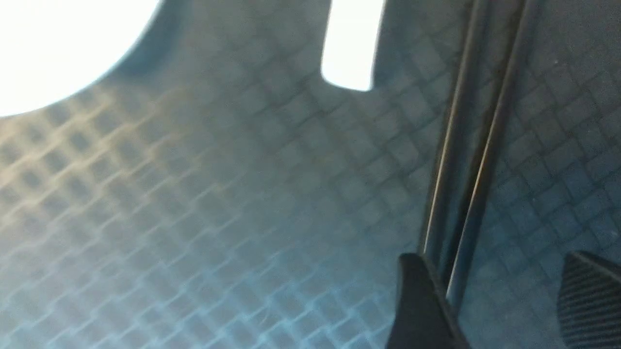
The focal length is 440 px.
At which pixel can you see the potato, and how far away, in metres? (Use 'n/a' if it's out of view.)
n/a
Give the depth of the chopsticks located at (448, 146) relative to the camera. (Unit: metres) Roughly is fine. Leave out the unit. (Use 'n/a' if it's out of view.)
0.14
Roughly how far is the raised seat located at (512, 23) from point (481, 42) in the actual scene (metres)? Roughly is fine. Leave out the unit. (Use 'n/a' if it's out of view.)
n/a
